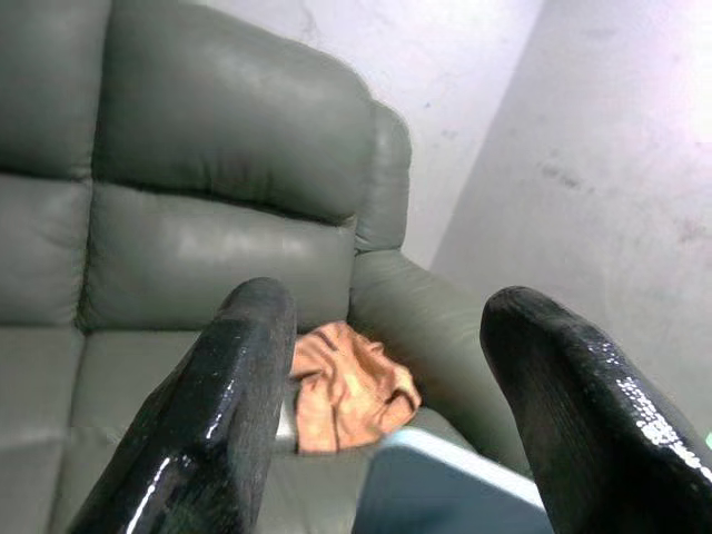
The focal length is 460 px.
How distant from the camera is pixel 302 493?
0.565 meters

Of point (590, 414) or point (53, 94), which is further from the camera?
point (53, 94)

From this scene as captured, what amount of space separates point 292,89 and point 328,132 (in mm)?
108

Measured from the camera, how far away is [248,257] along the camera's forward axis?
874mm

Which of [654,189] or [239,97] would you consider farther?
[654,189]

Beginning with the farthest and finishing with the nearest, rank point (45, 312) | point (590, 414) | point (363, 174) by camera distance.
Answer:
point (363, 174) → point (45, 312) → point (590, 414)

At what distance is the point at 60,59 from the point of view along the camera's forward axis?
0.782 meters

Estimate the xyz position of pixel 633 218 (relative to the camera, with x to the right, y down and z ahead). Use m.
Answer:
(0.640, -0.110, 1.059)

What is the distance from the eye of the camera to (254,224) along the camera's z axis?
35.43 inches

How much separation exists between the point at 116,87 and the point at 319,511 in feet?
2.525

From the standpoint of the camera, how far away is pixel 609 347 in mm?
70

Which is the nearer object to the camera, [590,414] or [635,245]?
[590,414]

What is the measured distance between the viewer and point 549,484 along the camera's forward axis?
0.074 meters

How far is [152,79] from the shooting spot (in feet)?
2.619

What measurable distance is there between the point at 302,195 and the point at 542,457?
2.885 feet

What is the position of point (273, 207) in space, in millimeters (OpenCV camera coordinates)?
(-182, -120, 931)

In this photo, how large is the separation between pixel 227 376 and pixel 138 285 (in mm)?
838

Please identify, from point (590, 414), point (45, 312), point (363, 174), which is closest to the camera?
point (590, 414)

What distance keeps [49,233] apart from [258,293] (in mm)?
880

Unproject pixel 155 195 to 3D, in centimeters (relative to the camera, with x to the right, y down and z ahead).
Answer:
(-38.5, -13.1, 83.9)

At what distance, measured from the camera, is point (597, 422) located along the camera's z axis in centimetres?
6.1

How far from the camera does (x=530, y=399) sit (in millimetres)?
81

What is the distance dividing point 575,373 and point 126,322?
34.55 inches
